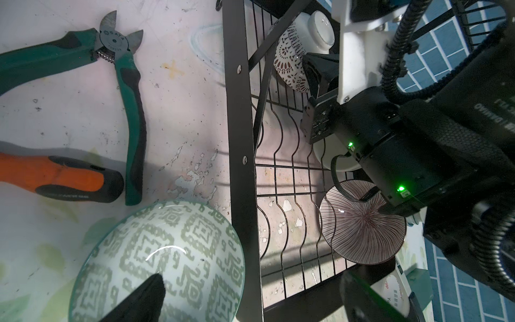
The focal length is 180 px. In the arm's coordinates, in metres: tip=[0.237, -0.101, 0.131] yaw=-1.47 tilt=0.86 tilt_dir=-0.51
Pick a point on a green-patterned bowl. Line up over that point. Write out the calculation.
Green-patterned bowl: at (177, 239)
Where the gripper would land: (187, 249)
Error right in the image ≈ -0.010 m
Error up in the image ≈ 0.010 m
Image right, in the arm's axes = (cos(yaw), sin(yaw)) = (cos(-1.47), sin(-1.47)) = (0.101, -0.995)
Image up, in the arm's axes = (-sin(yaw), cos(yaw)) = (0.995, 0.101)
Move = error right × image right + error up × image up = -0.010 × (0.101, -0.995) + 0.010 × (0.995, 0.101) = (0.009, 0.011) m
Goal = tip + move = (0.237, -0.101) + (0.009, 0.011) = (0.246, -0.090) m
Distance to move = √(0.009² + 0.011²) = 0.014 m
Lined up to begin with (within 0.02 m)? 0.014 < 0.02, so yes
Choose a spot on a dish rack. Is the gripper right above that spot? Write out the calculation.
Dish rack: at (281, 182)
Where the gripper would land: (187, 249)
Error right in the image ≈ 0.139 m
Error up in the image ≈ 0.077 m
Image right, in the arm's axes = (cos(yaw), sin(yaw)) = (cos(-1.47), sin(-1.47)) = (0.101, -0.995)
Image up, in the arm's axes = (-sin(yaw), cos(yaw)) = (0.995, 0.101)
Move = error right × image right + error up × image up = 0.139 × (0.101, -0.995) + 0.077 × (0.995, 0.101) = (0.091, -0.131) m
Goal = tip + move = (0.237, -0.101) + (0.091, -0.131) = (0.328, -0.232) m
Distance to move = √(0.091² + (-0.131)²) = 0.160 m
Lined up (within 0.02 m)? 0.160 ≥ 0.02, so no
